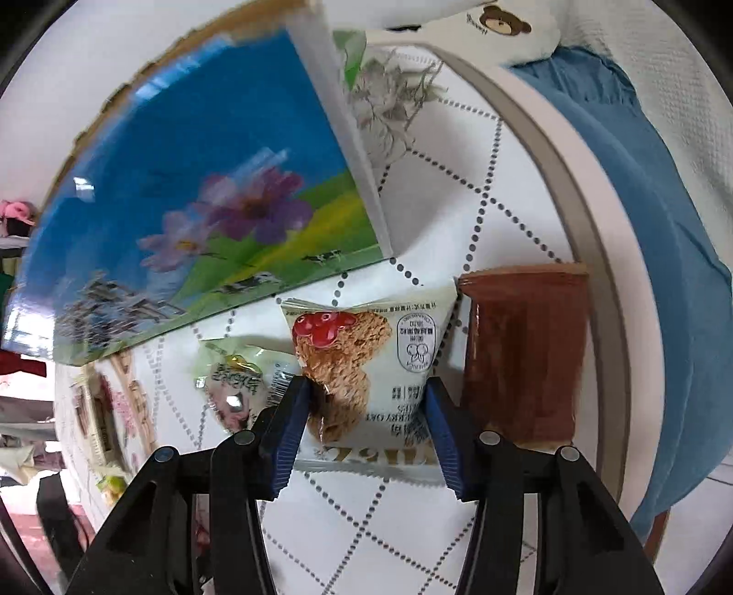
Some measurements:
**Work out how far the point at [459, 140] is from the spot located at [458, 160]. I need it in cm.**
Roughly 1.6 cm.

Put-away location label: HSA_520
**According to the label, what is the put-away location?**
HSA_520

**Camera distance of the spot located at [458, 160] in cm?**
12.7 cm.

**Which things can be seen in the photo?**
A box with a printed picture, several small wrapped packets, a white patterned surface, some blue fabric and a black gripper.

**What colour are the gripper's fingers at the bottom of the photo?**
Black

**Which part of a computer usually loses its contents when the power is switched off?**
The RAM

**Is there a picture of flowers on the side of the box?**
Yes, the side of the box shows a picture of flowers.

**Compute the depth of the point at [584, 301] in camera coordinates. I need it in cm.**
Its depth is about 9.7 cm.

**please estimate depth for the point at [505, 424]
I need it in cm.**
It's roughly 10.1 cm from the lens.

